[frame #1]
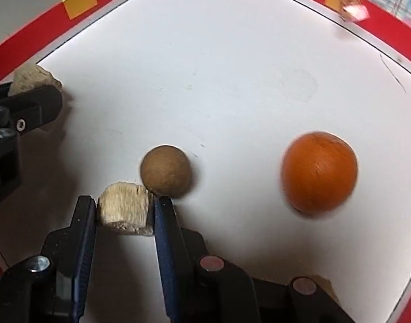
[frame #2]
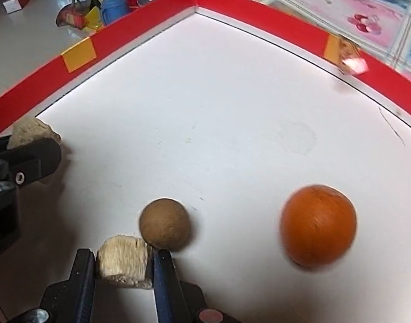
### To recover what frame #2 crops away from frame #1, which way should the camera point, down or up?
down

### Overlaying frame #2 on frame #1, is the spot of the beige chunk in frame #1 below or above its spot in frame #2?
above

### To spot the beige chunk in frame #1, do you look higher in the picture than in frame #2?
yes

